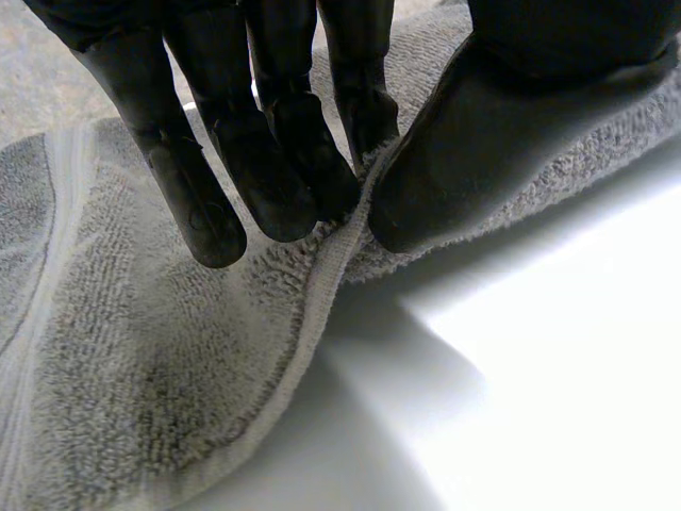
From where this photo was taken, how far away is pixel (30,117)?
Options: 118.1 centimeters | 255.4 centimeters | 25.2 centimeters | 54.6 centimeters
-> 54.6 centimeters
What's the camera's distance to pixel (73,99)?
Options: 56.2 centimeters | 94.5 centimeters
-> 56.2 centimeters
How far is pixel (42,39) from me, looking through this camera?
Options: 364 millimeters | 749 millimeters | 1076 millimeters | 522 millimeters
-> 522 millimeters
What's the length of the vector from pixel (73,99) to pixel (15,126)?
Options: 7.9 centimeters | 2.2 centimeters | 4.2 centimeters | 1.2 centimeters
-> 7.9 centimeters
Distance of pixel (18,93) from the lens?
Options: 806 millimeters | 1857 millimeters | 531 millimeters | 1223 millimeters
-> 531 millimeters
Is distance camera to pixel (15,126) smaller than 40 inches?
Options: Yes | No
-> Yes
